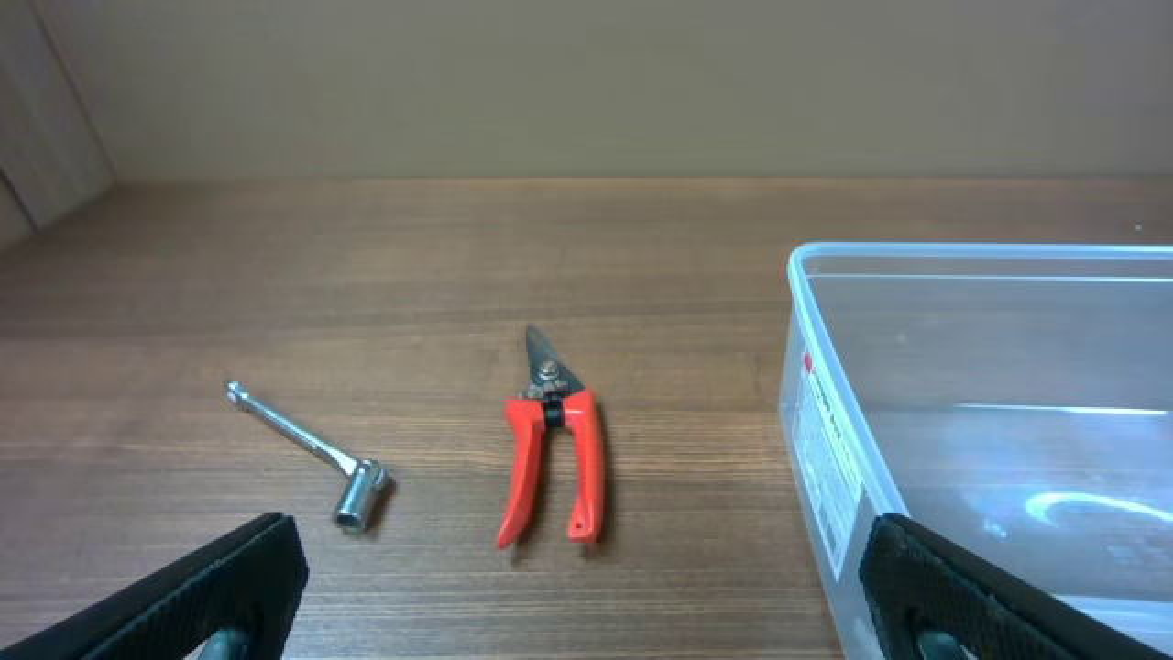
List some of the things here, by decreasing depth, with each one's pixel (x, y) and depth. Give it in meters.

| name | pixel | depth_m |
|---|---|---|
| red pruning shears | [554, 396] | 0.345 |
| clear plastic bin | [1014, 404] | 0.333 |
| silver socket wrench | [367, 479] | 0.297 |

